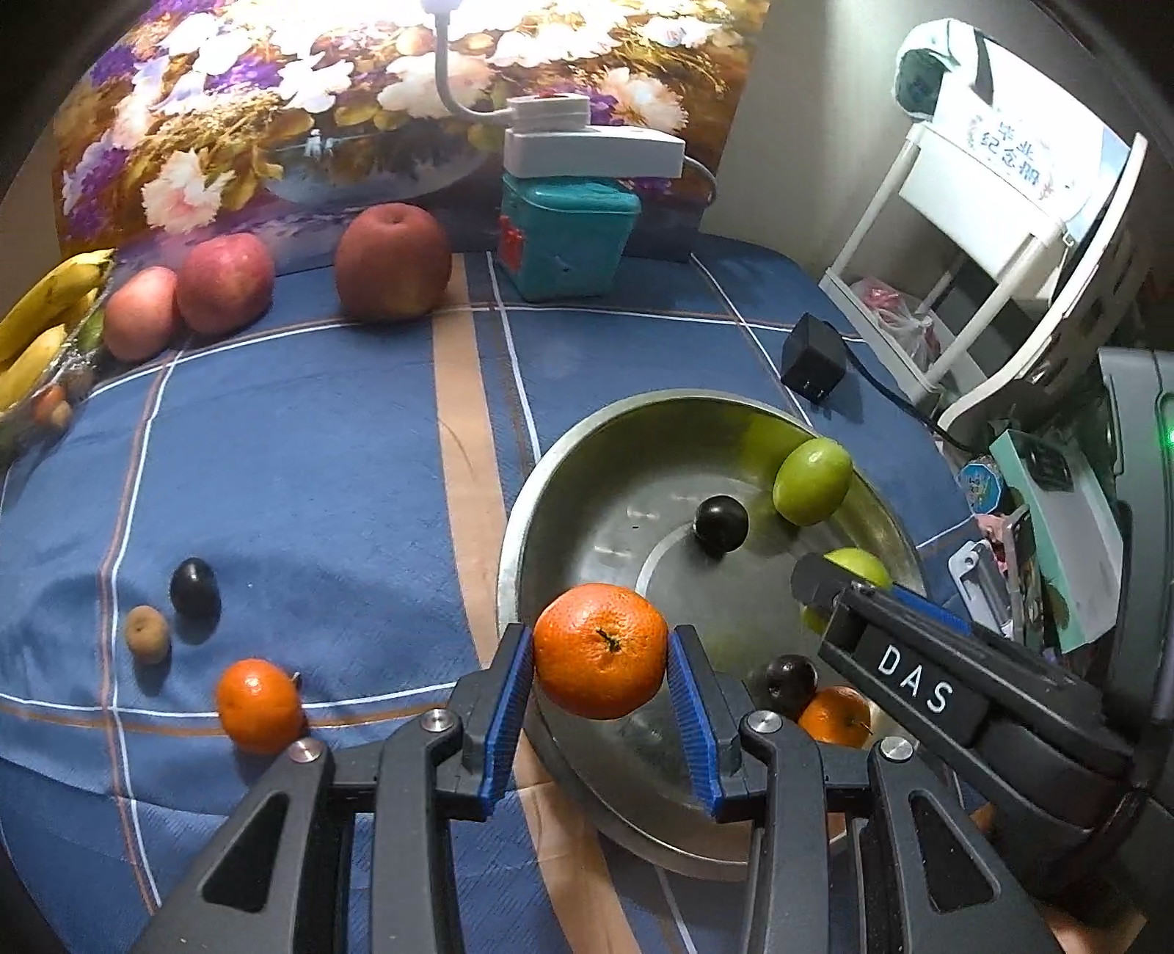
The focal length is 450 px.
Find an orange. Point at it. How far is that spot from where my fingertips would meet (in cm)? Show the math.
Where the fingertips would meet: at (593, 633), depth ~ 13.1 cm
Orange: at (601, 641), depth ~ 11.2 cm
Ahead = object depth - fingertip depth = 11.2 - 13.1 = -1.9 cm
Right of the fingertips ~ 0.2 cm
Down from the fingertips ~ -0.3 cm
Total distance = sqrt(ahead**2 + right**2 + down**2) = sqrt((-1.9)**2 + 0.2**2 + (-0.3)**2) = 1.9 cm
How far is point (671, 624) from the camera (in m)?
0.202
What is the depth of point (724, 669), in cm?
19.7
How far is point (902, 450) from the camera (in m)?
0.326
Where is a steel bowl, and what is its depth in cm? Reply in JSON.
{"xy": [605, 508], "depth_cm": 21.9}
